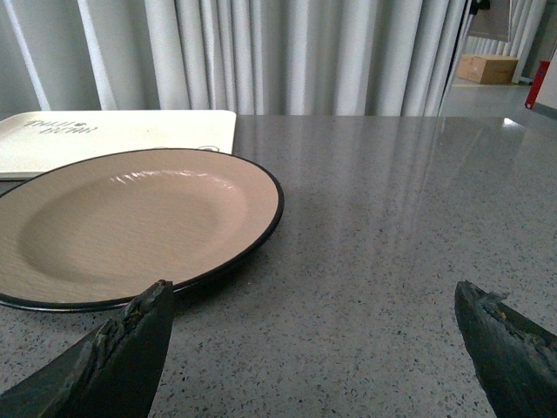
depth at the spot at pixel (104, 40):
0.601 m
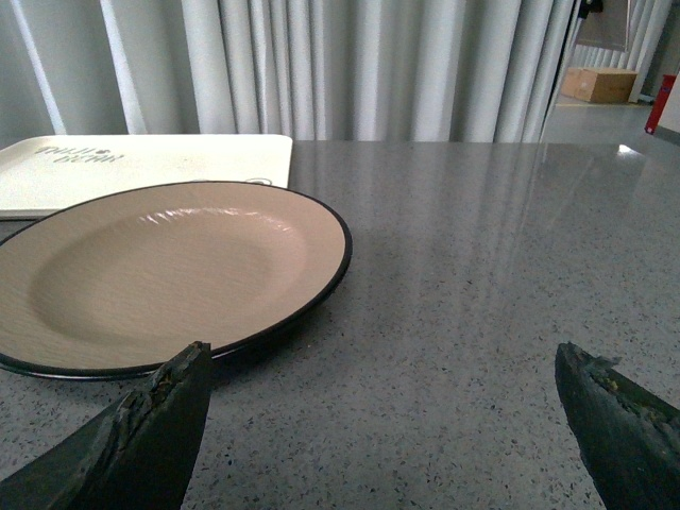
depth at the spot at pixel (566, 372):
0.095 m
